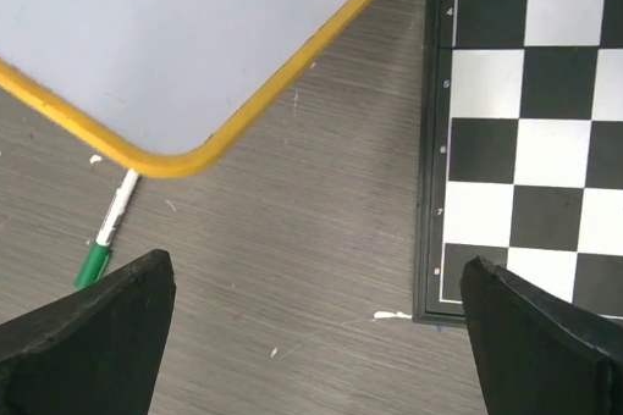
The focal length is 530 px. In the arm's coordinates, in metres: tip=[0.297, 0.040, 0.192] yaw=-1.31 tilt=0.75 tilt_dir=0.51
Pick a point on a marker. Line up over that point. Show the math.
Marker: pixel (94, 265)
Going straight down, the gripper lands at: (389, 187)
Gap right in the image ≈ -0.213 m
Gap up in the image ≈ -0.062 m
Image right, in the arm's axes = (cos(yaw), sin(yaw)) = (cos(-1.31), sin(-1.31)) = (0.258, -0.966)
Image up, in the arm's axes = (-sin(yaw), cos(yaw)) = (0.966, 0.258)
Move = gap right × image right + gap up × image up = -0.213 × (0.258, -0.966) + (-0.062) × (0.966, 0.258) = (-0.115, 0.190) m
Target = tip + move = (0.297, 0.040) + (-0.115, 0.190) = (0.182, 0.230) m
Distance to move = √((-0.115)² + 0.190²) = 0.222 m
Lined up already (within 0.02 m)? 0.222 ≥ 0.02, so no
